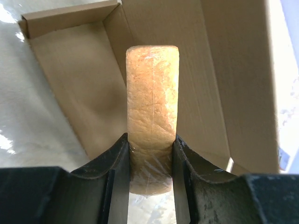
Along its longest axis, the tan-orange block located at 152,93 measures 0.10 m.
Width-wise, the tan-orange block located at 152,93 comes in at 0.03 m.
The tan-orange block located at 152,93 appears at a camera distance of 0.11 m.
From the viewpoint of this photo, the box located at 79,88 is 0.23 m away.
